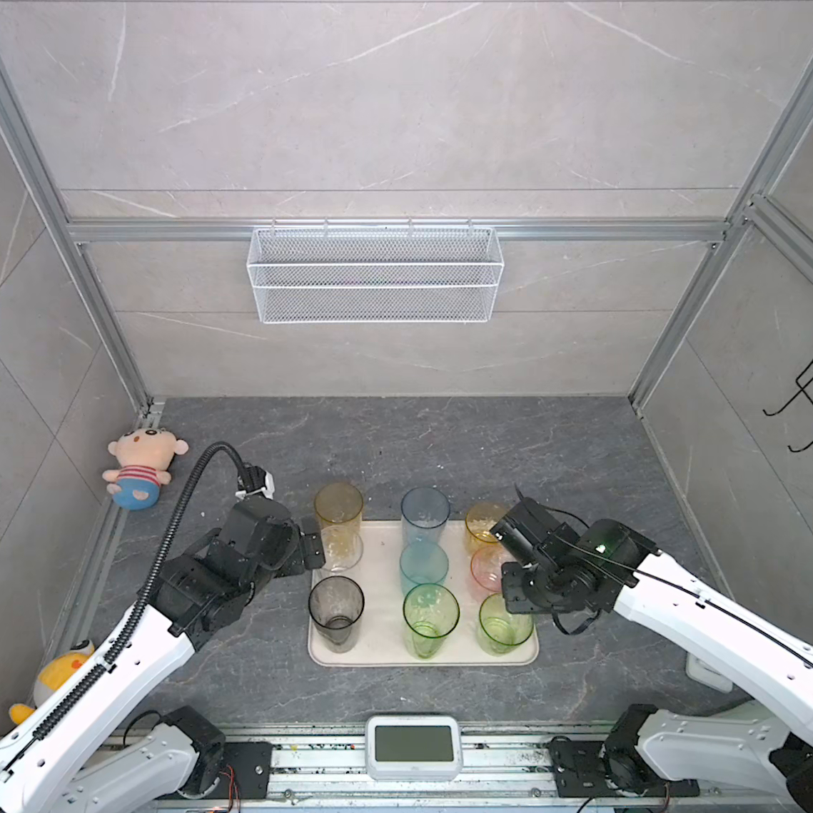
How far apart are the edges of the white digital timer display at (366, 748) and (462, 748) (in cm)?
13.5
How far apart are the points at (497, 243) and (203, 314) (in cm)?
60.4
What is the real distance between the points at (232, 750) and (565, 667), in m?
0.535
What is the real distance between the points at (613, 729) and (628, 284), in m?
0.817
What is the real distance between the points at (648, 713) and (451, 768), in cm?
26.9
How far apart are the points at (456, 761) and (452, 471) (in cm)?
54.6
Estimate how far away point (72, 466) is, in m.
0.996
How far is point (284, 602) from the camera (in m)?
0.917
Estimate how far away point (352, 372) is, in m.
1.212
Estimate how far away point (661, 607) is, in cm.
48.5
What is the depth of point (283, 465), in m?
1.114
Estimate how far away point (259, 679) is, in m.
0.835
